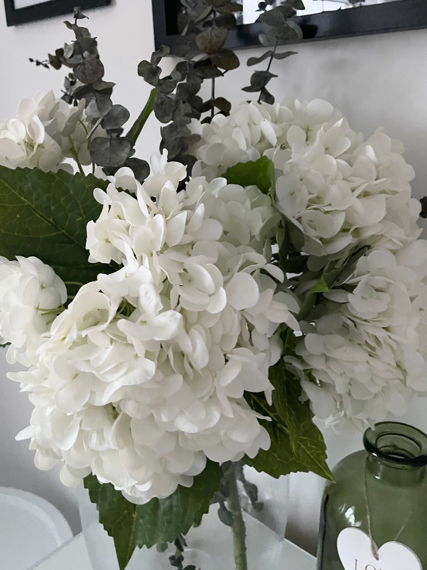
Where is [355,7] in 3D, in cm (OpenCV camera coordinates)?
(13, -26, 53)

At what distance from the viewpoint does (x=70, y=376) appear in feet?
1.06

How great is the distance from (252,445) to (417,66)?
0.39 m

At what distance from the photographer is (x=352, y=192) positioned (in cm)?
41

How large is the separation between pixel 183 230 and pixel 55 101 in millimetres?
242

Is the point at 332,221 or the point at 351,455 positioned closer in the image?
the point at 332,221

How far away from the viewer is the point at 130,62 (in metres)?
0.76

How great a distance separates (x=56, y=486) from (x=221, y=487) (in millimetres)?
863

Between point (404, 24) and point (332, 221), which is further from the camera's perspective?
point (404, 24)

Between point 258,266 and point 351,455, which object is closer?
point 258,266

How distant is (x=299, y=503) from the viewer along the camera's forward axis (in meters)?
0.75

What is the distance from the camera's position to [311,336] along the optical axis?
42 centimetres

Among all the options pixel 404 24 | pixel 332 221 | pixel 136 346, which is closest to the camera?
pixel 136 346

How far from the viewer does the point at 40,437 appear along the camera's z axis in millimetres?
369

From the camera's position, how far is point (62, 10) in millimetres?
799

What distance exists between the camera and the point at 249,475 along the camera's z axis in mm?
561

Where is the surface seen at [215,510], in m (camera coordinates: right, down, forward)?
(0.00, 0.22, 0.56)

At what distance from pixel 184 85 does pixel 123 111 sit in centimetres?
10

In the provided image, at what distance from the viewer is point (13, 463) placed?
1.36 metres

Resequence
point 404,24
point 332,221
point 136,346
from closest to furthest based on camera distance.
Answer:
point 136,346
point 332,221
point 404,24

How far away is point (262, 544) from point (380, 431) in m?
0.18

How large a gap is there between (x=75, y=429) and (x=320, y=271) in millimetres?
216

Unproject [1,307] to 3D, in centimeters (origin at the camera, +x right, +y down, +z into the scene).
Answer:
(-14, 1, 37)
